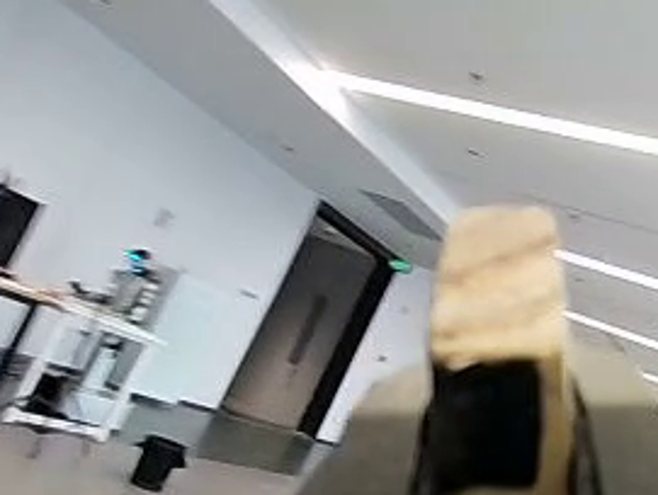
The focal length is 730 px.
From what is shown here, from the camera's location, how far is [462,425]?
0.069 metres

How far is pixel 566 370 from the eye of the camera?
7.2 centimetres

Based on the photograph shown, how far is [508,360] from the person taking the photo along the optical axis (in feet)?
0.218

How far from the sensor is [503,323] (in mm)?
72

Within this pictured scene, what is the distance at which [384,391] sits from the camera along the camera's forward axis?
0.080 meters

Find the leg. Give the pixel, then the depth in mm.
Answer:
[498,423], 68 mm

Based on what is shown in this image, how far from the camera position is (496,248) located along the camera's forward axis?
88 mm
